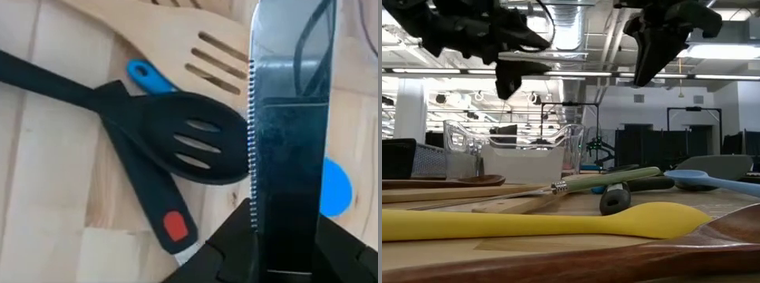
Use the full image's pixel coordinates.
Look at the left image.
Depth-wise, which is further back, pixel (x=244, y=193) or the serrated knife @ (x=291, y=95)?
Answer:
Probably pixel (x=244, y=193).
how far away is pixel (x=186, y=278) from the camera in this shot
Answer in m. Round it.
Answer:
The depth is 0.06 m.
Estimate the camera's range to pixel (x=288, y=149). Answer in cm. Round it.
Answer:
7 cm.
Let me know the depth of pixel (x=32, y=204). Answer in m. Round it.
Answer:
Looks like 0.24 m.
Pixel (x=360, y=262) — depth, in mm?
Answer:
Somewhere near 62 mm.
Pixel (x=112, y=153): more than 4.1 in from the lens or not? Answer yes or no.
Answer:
yes
